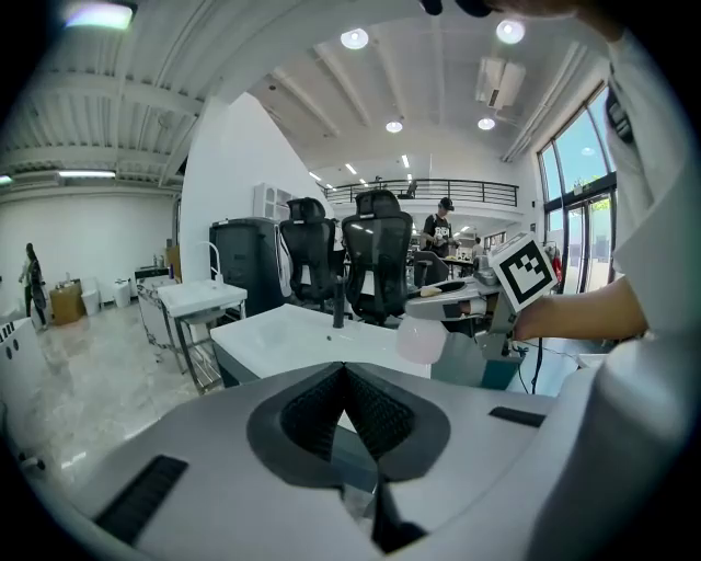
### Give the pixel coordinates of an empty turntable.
I can't tell, because I don't see any empty turntable.

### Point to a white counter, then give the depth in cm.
(285, 334), 56cm

